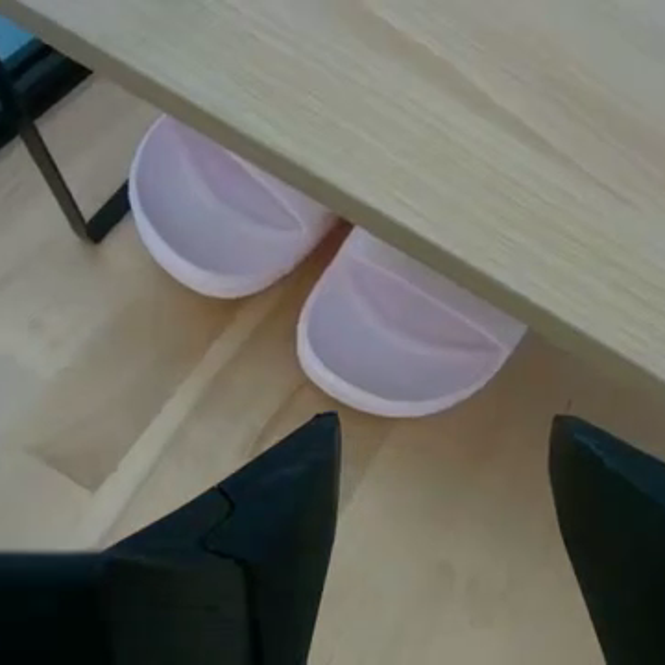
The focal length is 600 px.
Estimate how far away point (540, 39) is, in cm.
18.0
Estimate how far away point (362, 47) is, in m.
0.159
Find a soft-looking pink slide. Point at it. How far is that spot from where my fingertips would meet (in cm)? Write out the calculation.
Where the fingertips would meet: at (443, 442), depth ≈ 11.0 cm
Soft-looking pink slide: at (228, 224), depth ≈ 26.1 cm
Forward = object depth - fingertip depth = 26.1 - 11.0 = 15.1 cm
Right of the fingertips ≈ -8.0 cm
Down from the fingertips ≈ -6.9 cm
Straight-line distance = √(forward² + right² + down²) = √(15.1² + (-8.0)² + (-6.9)²) = 18.4 cm
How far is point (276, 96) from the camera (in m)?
0.145
